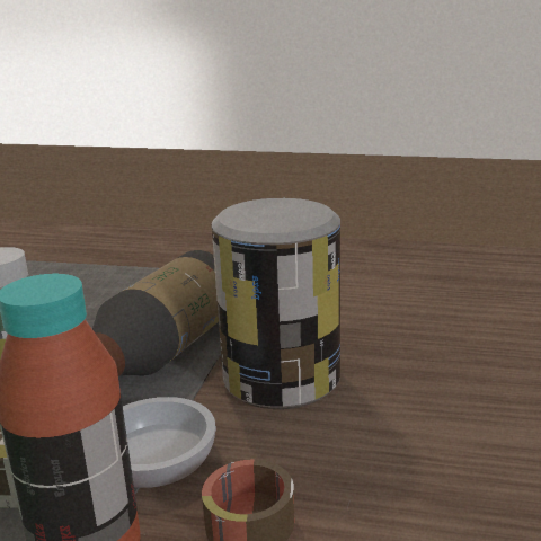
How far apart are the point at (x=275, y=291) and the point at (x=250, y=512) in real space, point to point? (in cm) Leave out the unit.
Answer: 11.4
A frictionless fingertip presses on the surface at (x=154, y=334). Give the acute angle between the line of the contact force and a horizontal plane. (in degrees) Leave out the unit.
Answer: 18
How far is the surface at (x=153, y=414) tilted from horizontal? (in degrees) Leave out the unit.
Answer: 71
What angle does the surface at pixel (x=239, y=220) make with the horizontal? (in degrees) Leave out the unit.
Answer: 0
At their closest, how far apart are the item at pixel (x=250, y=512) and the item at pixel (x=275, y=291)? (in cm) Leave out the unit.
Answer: 6.8
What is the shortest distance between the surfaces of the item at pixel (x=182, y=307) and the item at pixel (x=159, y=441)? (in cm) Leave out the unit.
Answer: 2.1
